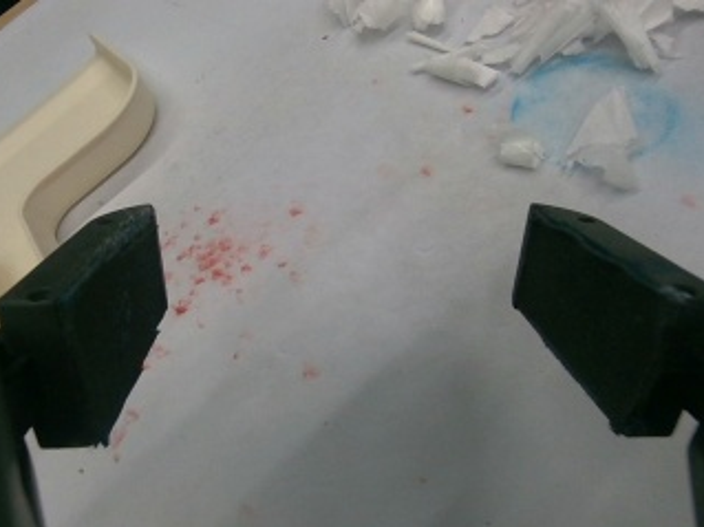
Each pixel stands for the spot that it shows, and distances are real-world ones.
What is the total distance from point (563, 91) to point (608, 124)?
0.020 metres

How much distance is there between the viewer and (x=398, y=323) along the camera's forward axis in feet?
0.440

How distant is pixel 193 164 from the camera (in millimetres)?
193

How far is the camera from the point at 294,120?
190 mm

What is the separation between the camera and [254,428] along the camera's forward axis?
0.128 m

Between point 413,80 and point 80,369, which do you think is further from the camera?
point 413,80

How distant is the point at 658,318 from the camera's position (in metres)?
0.073

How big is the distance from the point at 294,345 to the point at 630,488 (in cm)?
8.5

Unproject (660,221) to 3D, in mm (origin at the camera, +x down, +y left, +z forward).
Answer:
(-11, -80, 131)

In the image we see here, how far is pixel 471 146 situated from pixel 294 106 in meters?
0.076

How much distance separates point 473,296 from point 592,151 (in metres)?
0.059

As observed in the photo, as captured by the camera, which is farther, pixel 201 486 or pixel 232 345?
pixel 232 345

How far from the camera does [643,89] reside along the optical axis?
15.4 cm

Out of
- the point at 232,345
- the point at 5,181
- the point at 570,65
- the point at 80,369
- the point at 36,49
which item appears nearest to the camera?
the point at 80,369

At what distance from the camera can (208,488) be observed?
123 mm

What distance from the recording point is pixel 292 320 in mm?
143

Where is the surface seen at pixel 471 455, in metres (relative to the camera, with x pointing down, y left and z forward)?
(0.044, -0.027, 0.113)
